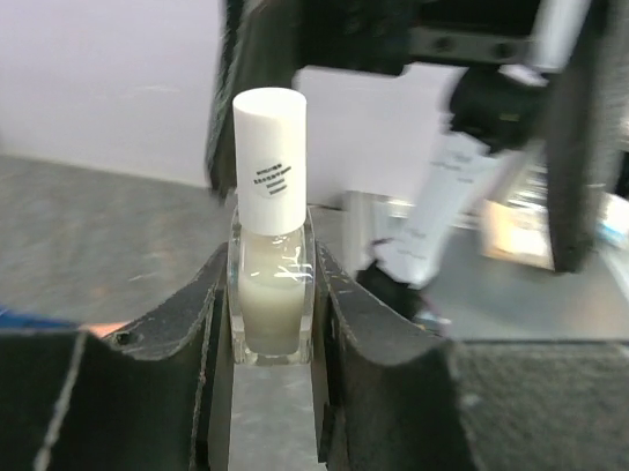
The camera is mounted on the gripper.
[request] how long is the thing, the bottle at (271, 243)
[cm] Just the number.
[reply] 7
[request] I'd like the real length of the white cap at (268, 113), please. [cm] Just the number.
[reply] 3
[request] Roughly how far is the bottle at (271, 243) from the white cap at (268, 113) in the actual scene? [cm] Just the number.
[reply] 3
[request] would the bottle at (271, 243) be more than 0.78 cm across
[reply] Yes.
